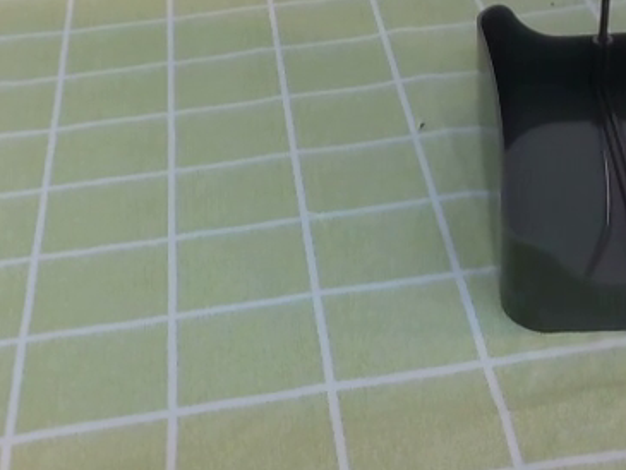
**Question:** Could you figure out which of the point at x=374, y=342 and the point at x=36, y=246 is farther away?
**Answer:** point at x=36, y=246

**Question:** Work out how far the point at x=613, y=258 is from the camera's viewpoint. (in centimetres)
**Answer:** 36.3

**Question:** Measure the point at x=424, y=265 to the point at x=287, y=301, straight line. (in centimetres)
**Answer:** 5.0

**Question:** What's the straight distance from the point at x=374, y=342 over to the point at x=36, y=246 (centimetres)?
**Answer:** 14.1

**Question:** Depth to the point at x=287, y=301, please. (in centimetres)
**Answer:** 36.0

